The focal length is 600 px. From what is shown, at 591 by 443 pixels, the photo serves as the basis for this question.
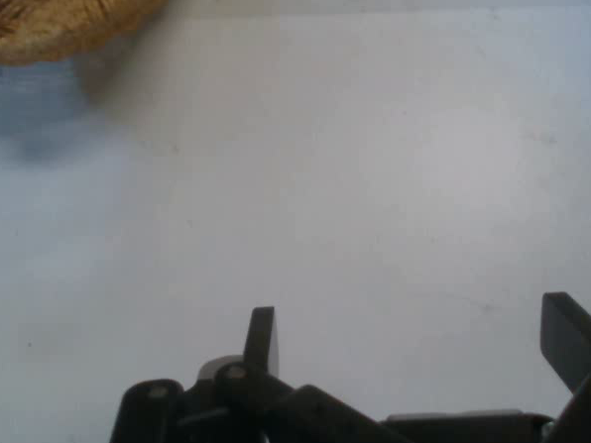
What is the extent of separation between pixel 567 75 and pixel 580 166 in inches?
2.30

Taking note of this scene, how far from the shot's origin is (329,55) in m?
0.383

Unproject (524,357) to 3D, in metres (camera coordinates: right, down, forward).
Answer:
(0.137, 0.082, 0.363)

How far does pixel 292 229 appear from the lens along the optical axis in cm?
37.0

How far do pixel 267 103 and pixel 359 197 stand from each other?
0.274ft

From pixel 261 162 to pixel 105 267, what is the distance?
0.376ft

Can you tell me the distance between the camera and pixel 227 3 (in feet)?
1.270

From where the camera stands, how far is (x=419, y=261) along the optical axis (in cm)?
36.9

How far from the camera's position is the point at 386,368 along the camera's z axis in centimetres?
36.1

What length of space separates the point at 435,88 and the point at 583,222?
12.3 cm

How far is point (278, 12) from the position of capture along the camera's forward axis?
1.268 ft

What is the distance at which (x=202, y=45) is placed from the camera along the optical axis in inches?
15.09

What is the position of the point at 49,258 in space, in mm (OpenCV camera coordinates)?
(-149, 22, 366)

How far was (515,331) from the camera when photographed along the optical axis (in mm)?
365

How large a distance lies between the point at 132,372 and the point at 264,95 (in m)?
0.188

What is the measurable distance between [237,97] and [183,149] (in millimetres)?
47

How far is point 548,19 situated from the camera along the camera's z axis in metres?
0.387

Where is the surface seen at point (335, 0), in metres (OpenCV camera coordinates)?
(0.026, -0.143, 0.388)
